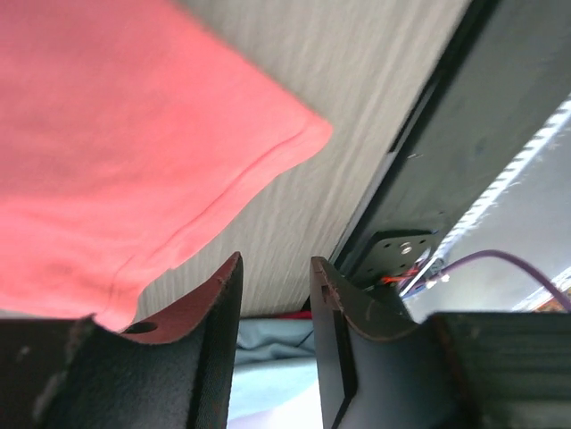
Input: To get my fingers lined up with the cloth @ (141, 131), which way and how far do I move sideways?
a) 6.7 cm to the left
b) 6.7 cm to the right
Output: a)
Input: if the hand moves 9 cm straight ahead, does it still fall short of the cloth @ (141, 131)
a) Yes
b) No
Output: b)
